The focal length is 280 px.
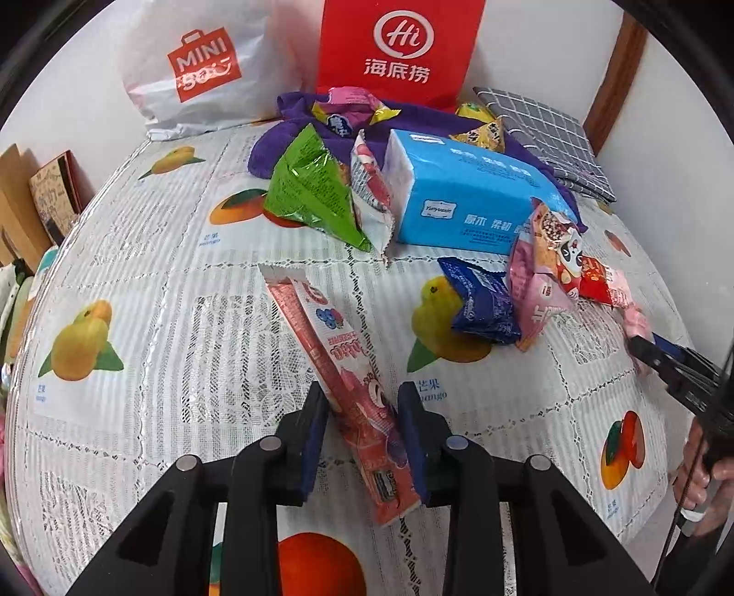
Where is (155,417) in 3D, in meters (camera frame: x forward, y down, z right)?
(0.107, 0.049, -0.103)

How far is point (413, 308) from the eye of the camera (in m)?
0.164

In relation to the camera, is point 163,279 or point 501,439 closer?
point 501,439

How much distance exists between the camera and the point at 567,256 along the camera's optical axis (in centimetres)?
14.3

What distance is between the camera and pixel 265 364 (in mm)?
131

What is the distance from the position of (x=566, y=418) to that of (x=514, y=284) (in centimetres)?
9.8

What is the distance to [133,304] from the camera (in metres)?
0.138

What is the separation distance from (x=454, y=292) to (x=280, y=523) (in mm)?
163

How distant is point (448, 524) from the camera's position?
0.100 metres

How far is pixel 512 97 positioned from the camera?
0.367m

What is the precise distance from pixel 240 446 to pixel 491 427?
0.123 m

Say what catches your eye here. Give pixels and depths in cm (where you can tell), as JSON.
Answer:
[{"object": "blue tissue pack", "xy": [464, 193], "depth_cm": 16.1}, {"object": "long red snack stick packet", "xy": [341, 361], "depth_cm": 10.1}, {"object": "dark blue packet", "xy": [482, 298], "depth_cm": 14.6}, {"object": "pink packet", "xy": [542, 293], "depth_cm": 14.6}, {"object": "red paper bag", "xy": [399, 50]}, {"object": "white shopping bag", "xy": [201, 68]}]

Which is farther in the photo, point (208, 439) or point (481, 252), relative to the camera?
point (481, 252)

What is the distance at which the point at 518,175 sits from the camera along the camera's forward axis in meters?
0.177

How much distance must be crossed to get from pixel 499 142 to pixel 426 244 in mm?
271

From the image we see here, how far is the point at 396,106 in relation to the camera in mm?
329

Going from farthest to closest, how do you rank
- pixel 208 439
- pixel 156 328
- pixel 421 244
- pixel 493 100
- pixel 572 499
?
pixel 493 100, pixel 421 244, pixel 156 328, pixel 208 439, pixel 572 499

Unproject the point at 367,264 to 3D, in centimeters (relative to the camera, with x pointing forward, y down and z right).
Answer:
(17.9, -3.4, 0.4)
